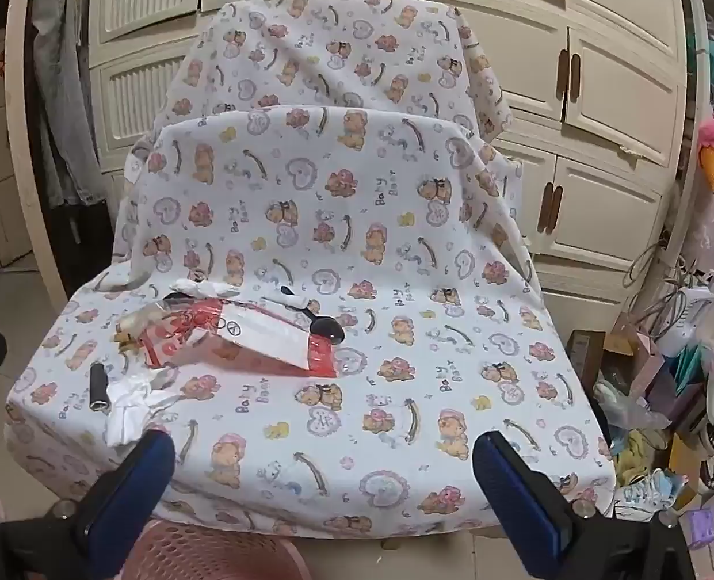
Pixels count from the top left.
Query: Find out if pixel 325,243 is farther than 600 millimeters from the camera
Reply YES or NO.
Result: NO
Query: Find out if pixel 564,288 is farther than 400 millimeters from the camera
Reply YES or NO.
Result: YES
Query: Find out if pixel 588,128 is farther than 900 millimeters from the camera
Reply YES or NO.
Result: NO
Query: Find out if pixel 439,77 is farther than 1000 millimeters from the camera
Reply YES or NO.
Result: NO
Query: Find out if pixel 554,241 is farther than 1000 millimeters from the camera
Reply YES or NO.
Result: NO
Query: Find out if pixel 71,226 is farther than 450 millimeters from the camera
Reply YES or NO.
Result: YES
